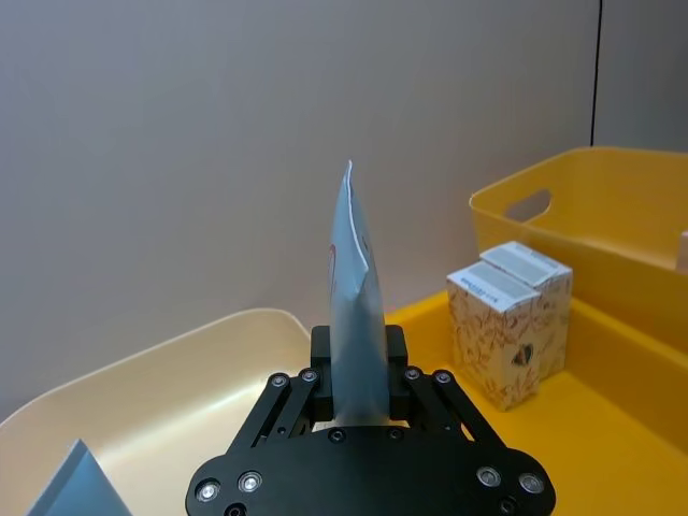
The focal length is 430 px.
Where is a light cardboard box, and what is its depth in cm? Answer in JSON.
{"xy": [531, 268], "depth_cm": 31.4}
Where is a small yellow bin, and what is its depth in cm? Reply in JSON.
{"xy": [613, 223], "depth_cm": 48.5}
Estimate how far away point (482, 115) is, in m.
0.431
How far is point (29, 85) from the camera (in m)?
0.272
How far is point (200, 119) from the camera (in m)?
0.322
